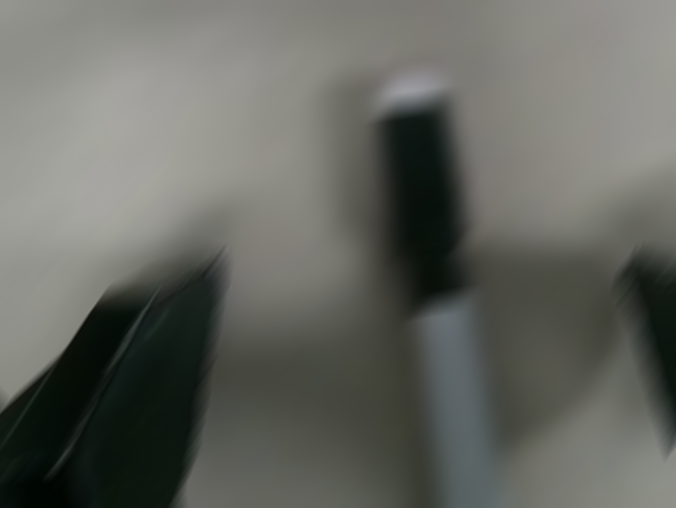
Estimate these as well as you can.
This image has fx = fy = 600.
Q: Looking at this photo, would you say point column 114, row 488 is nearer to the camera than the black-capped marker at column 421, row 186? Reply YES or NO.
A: YES
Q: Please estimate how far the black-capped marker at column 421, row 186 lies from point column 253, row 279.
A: 33 mm
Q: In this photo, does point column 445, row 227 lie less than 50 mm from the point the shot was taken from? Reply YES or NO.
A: NO
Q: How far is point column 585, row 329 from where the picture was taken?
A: 97 mm
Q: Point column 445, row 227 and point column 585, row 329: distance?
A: 29 mm
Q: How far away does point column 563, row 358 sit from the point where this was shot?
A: 96 mm
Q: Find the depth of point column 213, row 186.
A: 107 mm
